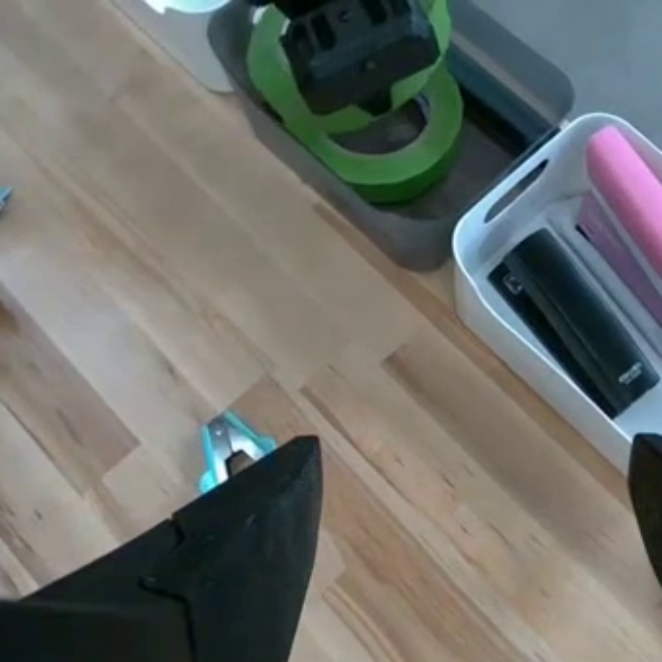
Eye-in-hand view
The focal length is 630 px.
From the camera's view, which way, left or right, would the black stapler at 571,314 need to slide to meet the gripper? left
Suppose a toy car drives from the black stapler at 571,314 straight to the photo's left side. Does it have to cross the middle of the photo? yes
